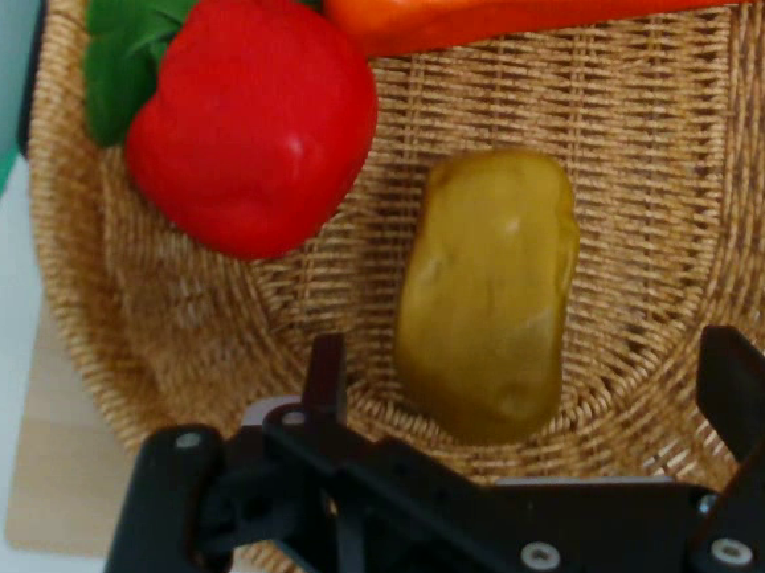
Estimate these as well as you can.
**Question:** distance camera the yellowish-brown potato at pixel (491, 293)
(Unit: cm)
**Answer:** roughly 23.4 centimeters

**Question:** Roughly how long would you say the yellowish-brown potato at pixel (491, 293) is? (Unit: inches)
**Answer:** roughly 3.6 inches

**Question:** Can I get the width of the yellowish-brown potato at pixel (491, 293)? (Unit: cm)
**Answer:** roughly 4.8 centimeters

